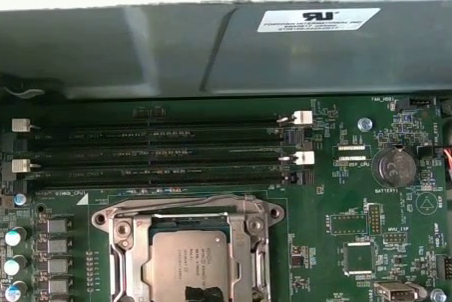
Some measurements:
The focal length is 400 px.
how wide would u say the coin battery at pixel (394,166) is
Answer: 2.3 cm
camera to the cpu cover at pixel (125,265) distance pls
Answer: 20.6 cm
